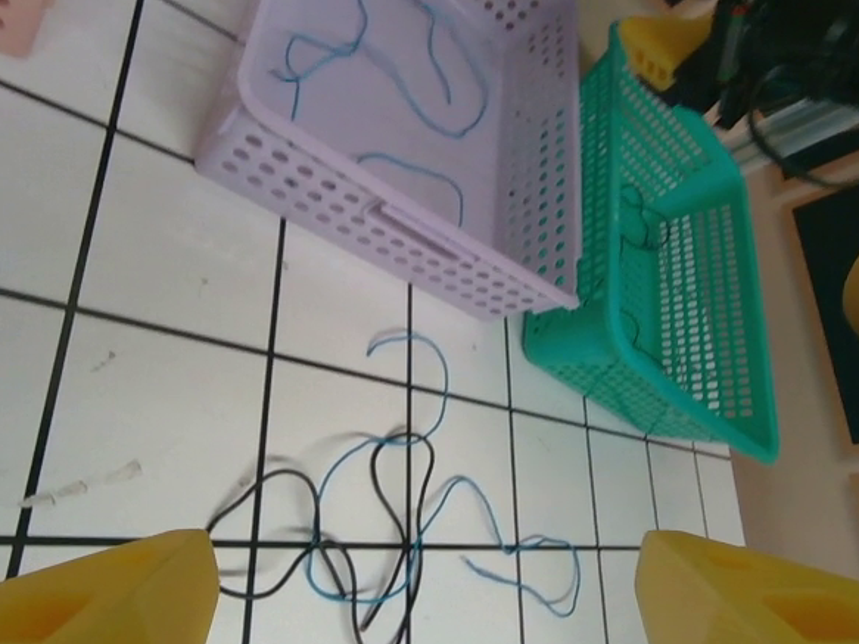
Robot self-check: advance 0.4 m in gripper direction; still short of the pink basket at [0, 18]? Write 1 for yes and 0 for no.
0
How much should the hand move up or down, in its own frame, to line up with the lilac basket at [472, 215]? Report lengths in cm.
4.4 cm down.
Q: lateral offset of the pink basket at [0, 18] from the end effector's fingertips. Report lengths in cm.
18.3 cm to the left.
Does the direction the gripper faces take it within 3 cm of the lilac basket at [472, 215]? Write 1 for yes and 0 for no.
0
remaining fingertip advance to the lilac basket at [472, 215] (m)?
0.399 m.
